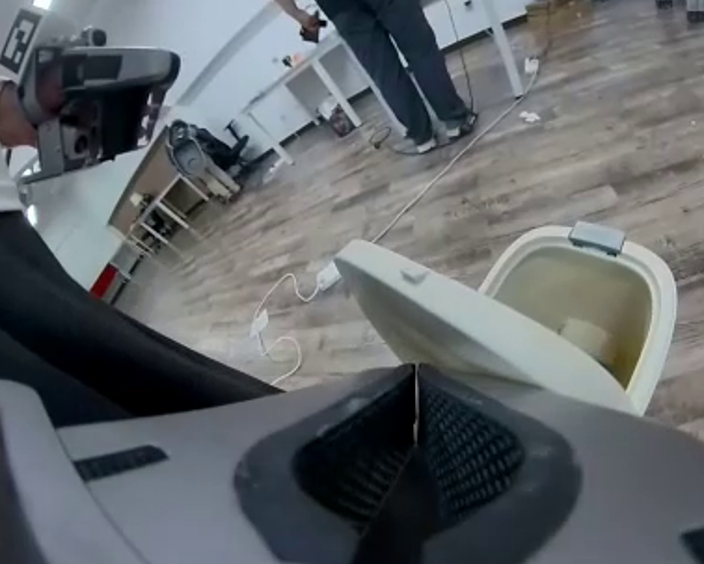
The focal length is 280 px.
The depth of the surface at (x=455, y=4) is one hundred seventy-five centimetres.
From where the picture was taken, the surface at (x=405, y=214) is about one hundred seventeen centimetres away.
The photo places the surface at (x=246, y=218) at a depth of two hundred sixty-three centimetres.
